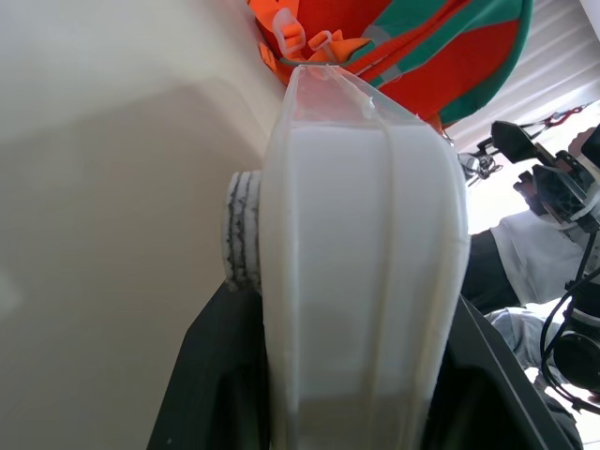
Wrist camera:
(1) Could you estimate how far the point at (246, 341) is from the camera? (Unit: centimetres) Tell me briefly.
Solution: 6.2 cm from the camera.
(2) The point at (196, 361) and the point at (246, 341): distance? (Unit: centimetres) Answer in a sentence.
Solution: I'd say 0.9 cm.
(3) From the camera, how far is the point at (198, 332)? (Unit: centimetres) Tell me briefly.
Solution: Roughly 6.7 cm from the viewpoint.
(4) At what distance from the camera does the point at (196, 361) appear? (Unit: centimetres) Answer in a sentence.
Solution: It's 6.1 cm away.
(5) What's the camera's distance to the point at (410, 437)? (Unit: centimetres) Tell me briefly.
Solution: Depth: 6.0 cm.
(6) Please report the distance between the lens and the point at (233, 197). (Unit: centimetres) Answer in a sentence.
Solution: It's about 6.6 cm away.
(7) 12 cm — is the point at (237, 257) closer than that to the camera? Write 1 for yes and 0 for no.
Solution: 1
